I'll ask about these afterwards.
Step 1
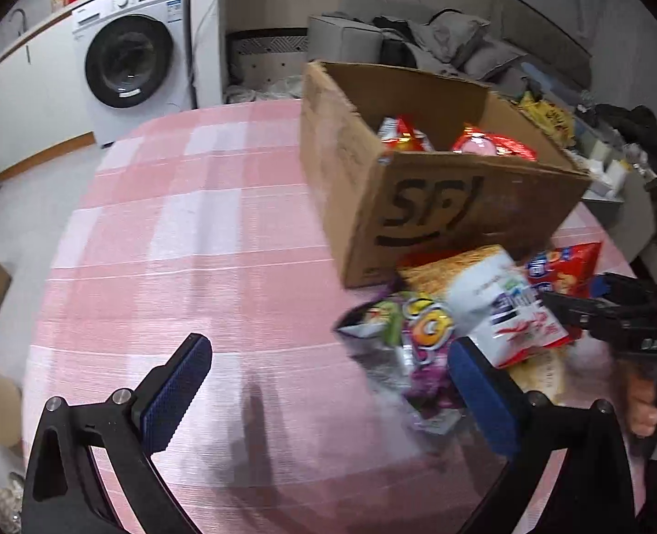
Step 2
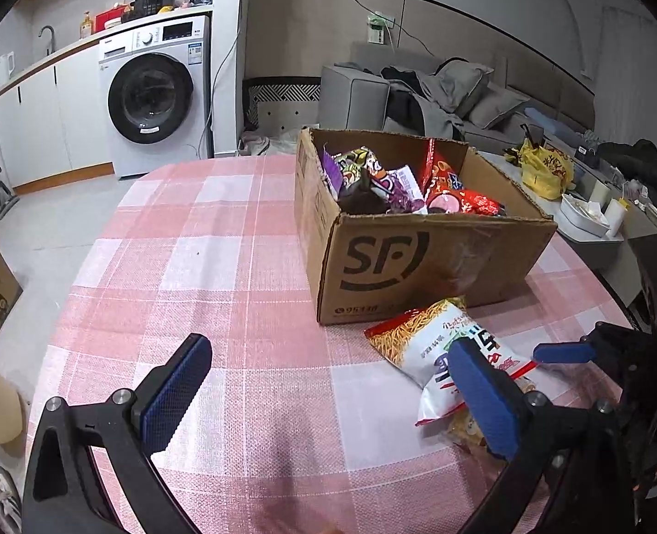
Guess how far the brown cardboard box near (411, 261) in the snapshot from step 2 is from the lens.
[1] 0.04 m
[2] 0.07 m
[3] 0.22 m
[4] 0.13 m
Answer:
[3]
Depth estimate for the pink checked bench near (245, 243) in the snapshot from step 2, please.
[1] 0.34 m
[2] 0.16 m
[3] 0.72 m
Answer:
[1]
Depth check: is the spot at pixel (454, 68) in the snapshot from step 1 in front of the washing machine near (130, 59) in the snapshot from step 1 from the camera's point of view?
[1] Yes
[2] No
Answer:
[2]
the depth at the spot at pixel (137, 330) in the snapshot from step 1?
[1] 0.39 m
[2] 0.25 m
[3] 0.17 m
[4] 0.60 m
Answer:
[3]
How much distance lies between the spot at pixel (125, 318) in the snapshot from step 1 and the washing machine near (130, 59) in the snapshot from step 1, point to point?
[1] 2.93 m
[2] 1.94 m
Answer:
[2]
